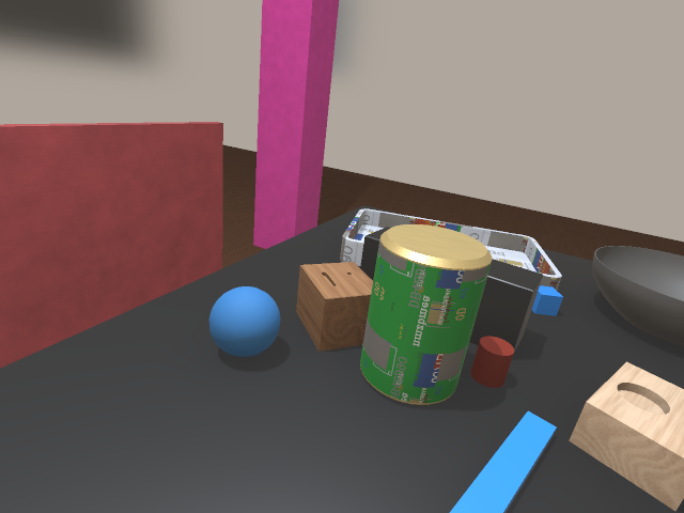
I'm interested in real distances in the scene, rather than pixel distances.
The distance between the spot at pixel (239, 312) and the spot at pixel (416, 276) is 12.4 centimetres.
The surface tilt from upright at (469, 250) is 90°.
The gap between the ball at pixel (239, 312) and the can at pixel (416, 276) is 6.4 centimetres.
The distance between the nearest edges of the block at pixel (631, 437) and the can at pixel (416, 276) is 7.6 centimetres.
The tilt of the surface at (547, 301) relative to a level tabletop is 90°.
